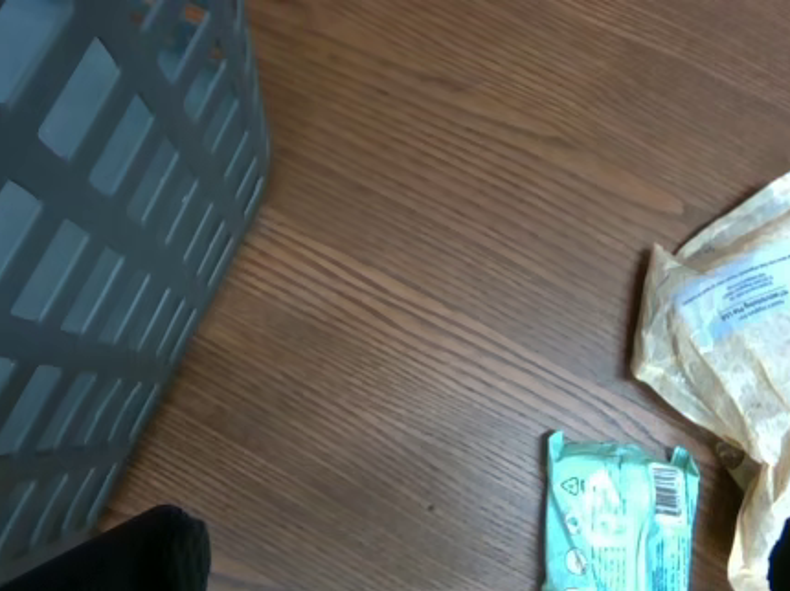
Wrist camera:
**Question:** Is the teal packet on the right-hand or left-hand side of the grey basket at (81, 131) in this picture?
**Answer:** right

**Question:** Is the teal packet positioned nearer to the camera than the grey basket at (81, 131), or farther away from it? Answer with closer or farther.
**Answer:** farther

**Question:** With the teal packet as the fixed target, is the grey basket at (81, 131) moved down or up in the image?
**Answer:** down

